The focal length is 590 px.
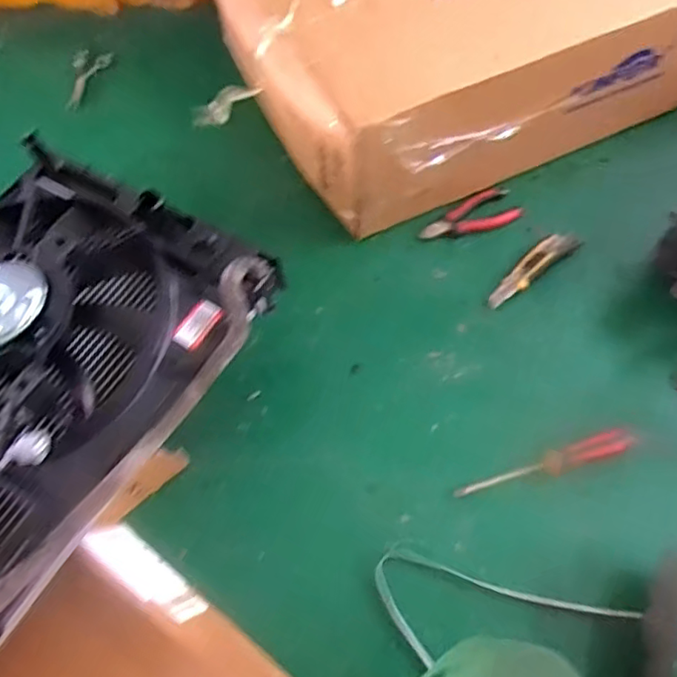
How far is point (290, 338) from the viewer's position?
801mm

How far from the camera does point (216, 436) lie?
75.1 centimetres

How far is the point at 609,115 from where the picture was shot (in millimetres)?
888

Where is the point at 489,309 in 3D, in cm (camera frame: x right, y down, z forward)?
(20.9, -3.9, 81.8)

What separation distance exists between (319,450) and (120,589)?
0.910ft

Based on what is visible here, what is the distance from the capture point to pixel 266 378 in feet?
2.57

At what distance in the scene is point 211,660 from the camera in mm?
570

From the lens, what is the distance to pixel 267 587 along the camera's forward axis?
2.268 feet

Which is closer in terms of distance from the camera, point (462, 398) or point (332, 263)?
point (462, 398)

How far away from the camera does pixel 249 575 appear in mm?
691

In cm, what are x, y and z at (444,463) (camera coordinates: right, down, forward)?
(13.3, 15.6, 74.0)

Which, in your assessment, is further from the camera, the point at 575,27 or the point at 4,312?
the point at 575,27

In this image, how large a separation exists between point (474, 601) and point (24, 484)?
48.5cm

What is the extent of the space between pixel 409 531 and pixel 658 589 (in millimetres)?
264

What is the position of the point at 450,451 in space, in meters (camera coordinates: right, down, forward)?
(0.141, 0.142, 0.745)

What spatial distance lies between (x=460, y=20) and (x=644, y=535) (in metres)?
0.72

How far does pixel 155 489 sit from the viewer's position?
715 mm

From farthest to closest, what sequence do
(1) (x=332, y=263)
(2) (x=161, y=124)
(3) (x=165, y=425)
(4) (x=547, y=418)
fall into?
(2) (x=161, y=124)
(1) (x=332, y=263)
(4) (x=547, y=418)
(3) (x=165, y=425)

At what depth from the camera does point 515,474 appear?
718 mm

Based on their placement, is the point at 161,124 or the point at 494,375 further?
the point at 161,124

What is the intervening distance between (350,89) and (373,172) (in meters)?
0.11

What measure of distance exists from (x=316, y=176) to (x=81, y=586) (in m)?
0.59

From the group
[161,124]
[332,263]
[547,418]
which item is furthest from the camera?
[161,124]
